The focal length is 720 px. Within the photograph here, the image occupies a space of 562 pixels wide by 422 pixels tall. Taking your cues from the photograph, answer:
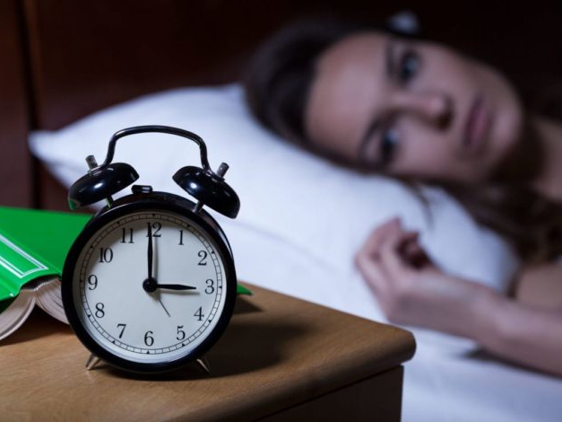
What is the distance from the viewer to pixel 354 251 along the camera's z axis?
1.28 m

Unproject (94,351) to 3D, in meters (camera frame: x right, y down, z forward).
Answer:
(-0.15, 0.11, 0.57)

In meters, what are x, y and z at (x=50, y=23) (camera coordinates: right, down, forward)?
(-0.45, -0.37, 1.42)

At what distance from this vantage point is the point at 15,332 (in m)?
0.67

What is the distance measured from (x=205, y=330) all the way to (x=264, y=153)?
840mm

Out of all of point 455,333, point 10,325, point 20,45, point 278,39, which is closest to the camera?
point 10,325

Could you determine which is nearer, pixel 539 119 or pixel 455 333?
pixel 455 333

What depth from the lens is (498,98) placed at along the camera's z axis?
1.69 m

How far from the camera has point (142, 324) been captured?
0.58 metres

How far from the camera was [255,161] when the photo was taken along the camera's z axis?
1371 millimetres

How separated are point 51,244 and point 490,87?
4.01ft

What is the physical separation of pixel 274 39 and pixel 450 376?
101 cm

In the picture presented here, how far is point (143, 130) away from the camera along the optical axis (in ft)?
1.92

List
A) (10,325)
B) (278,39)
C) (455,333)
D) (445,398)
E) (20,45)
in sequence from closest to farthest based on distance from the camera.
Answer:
(10,325), (445,398), (455,333), (20,45), (278,39)

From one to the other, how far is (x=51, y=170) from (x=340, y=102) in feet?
2.07

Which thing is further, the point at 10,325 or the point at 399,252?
the point at 399,252

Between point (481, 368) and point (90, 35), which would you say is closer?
point (481, 368)

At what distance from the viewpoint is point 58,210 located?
60.9 inches

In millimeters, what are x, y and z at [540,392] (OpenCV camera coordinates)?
(352, 246, 970)

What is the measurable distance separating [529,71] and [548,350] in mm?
1543

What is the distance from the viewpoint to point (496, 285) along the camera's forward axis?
4.32ft

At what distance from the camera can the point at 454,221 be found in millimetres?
1389

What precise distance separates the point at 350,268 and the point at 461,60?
69cm
